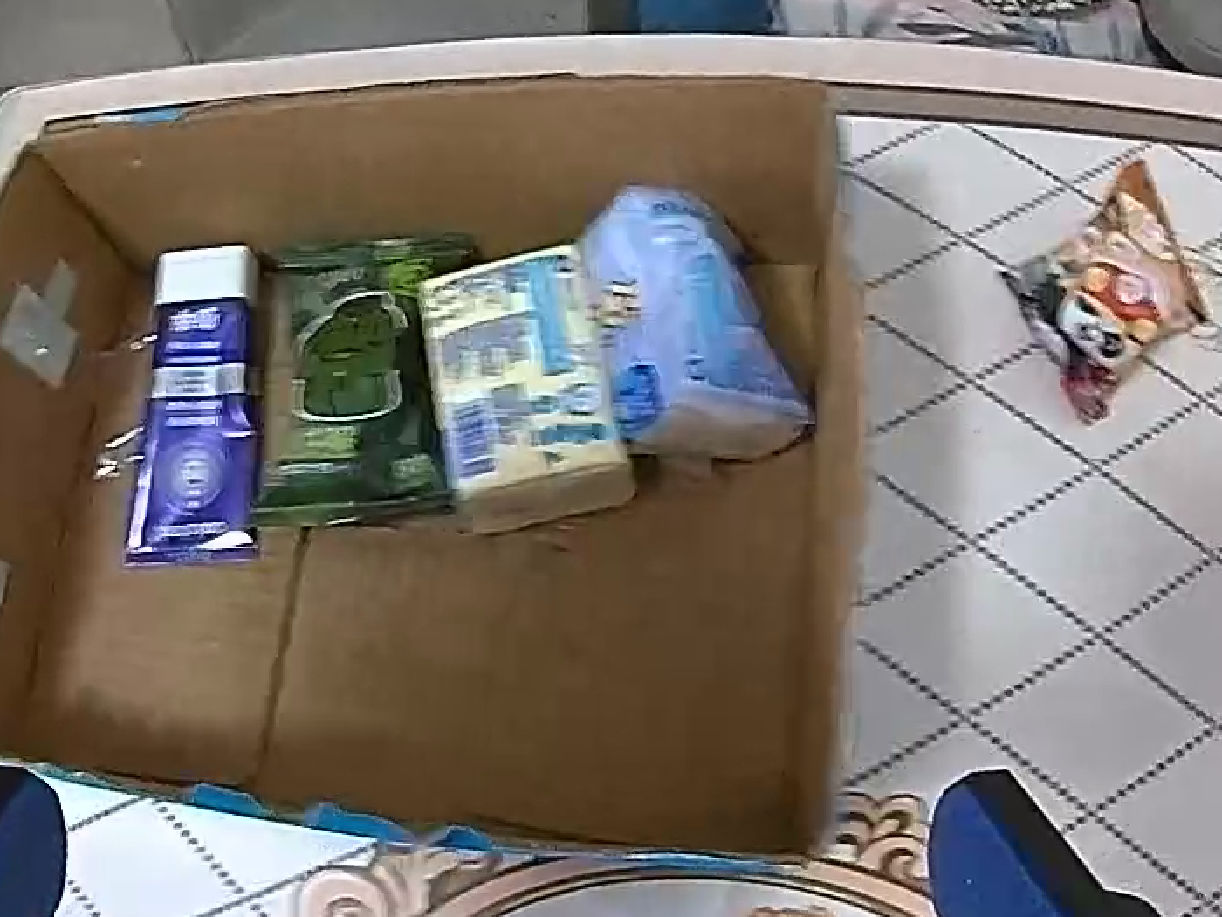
- Cutting a strip off one side of this photo to lose the yellow-blue pack seen at <521, 390> but keep the blue-purple pouch, which side should I cut, left or right?
- Right
- On the horizontal interval spanning the centers of the blue-purple pouch and the light blue soft pack seen at <686, 320>, which end, right or left, is the blue-purple pouch at?
- Left
- If every pixel's x is replaced by image width minus x, does the dark green pack seen at <355, 381> then sit to the right or left of the light blue soft pack seen at <686, 320>?
- Right
